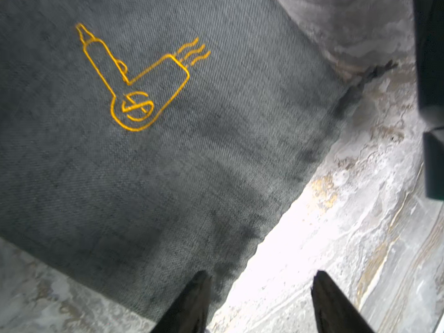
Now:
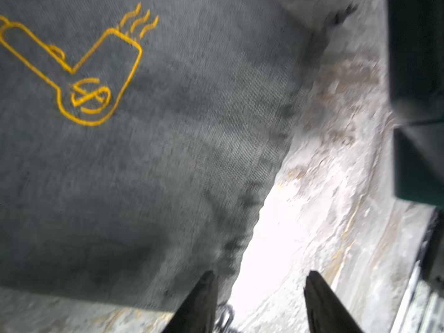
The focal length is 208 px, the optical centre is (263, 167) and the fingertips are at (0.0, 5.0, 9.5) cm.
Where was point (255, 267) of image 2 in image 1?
[292, 249]
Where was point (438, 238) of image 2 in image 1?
out of view
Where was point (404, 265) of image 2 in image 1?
out of view
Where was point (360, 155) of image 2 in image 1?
[409, 152]
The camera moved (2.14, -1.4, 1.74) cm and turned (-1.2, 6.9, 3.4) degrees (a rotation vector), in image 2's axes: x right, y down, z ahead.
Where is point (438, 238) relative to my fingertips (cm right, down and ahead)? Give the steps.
Match in image 1: out of view, so can't triangulate
Depth by eye ≈ 23.8 cm
Right of the camera ≈ 20.1 cm
Down from the camera ≈ 7.6 cm
From the fingertips = (right, down, depth) - fingertips = (20.1, 7.6, 23.8) - (0.0, 5.0, 9.5) = (20.1, 2.6, 14.3) cm
If I closed now, would that point be between the fingertips? no
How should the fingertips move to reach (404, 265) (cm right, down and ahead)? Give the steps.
Match in image 1: out of view, so can't triangulate
Depth by eye ≈ 22.3 cm
Right of the camera ≈ 15.2 cm
Down from the camera ≈ 9.8 cm
From the fingertips = (right, down, depth) - fingertips = (15.2, 9.8, 22.3) - (0.0, 5.0, 9.5) = (15.2, 4.8, 12.8) cm
If I closed now, would that point be between the fingertips? no
